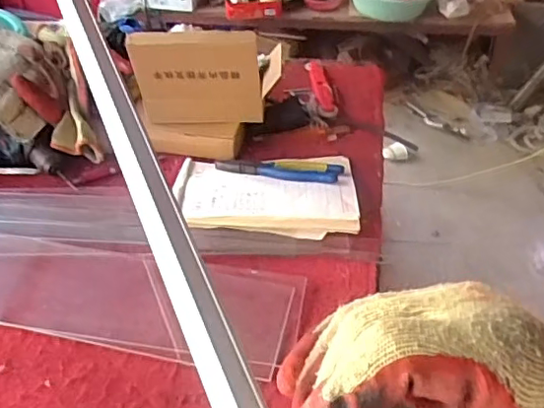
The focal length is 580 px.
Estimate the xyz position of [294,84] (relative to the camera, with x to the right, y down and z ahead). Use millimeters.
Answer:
(42, -227, 1090)

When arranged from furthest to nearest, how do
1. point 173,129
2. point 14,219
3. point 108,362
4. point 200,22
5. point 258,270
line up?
point 200,22 → point 173,129 → point 14,219 → point 258,270 → point 108,362

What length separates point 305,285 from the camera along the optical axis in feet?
2.34

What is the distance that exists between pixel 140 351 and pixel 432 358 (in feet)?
1.70

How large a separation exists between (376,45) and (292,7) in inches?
22.11

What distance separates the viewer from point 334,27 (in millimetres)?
2427

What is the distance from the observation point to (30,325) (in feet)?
2.30

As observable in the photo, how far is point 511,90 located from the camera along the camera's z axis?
2.60m

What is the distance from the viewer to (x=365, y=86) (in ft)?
3.41

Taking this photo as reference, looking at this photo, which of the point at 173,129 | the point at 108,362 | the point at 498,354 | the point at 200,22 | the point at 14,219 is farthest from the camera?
the point at 200,22

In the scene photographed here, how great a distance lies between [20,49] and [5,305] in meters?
0.45

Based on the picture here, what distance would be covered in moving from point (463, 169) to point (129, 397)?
5.969ft

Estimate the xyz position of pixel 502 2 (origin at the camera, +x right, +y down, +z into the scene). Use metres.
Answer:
(0.961, -0.842, 2.405)

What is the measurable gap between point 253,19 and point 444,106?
902mm

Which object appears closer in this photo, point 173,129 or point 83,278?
point 83,278

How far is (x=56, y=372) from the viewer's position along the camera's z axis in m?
0.65

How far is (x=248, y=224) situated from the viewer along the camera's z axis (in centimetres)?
76.9

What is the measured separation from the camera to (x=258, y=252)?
77.0cm

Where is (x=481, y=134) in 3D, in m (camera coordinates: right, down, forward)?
(0.863, -0.286, 2.374)

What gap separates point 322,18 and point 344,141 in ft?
5.31

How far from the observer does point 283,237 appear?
766mm

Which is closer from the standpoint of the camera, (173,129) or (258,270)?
(258,270)

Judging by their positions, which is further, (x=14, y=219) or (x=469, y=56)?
(x=469, y=56)
